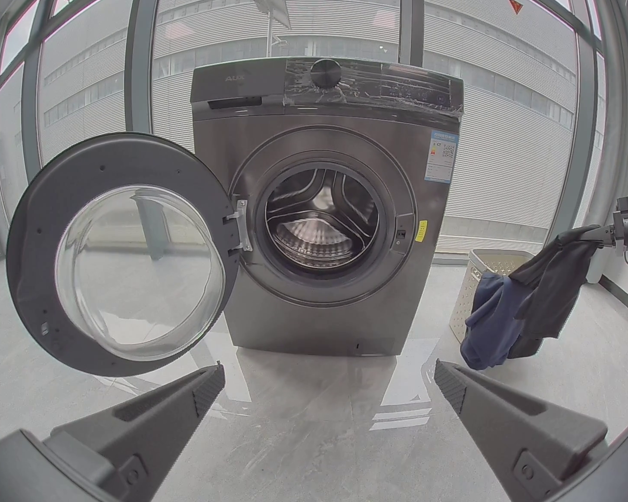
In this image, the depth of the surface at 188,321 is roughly 16.4 in.
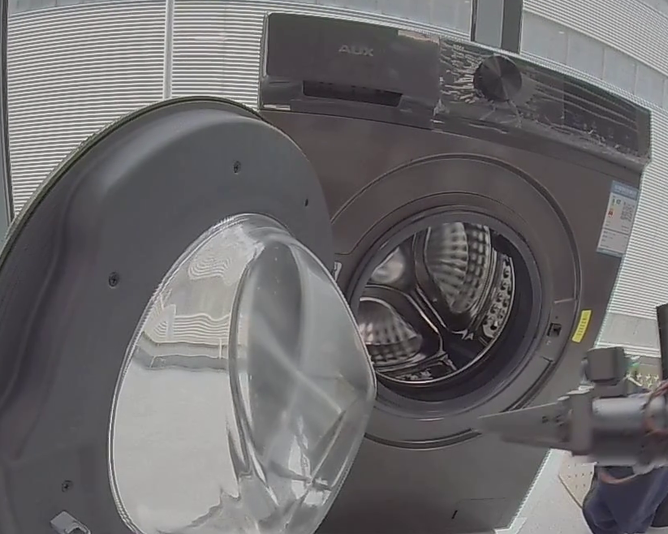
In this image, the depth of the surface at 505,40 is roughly 46.3 in.
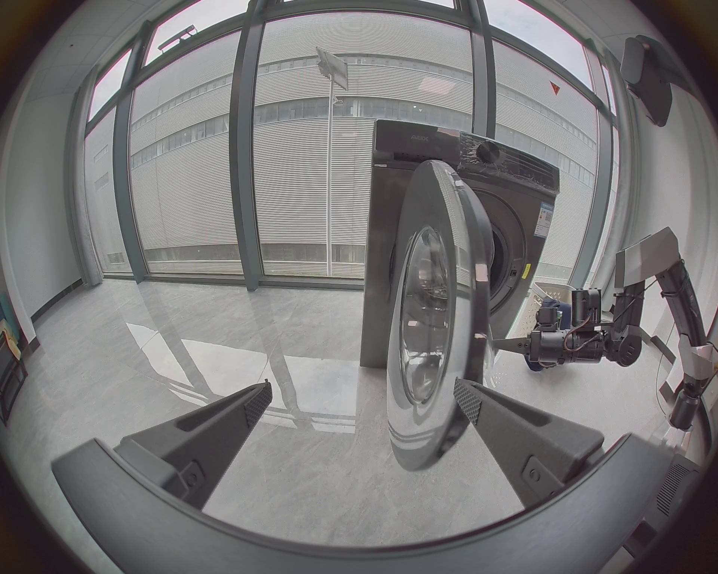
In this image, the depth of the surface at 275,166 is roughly 41.9 in.
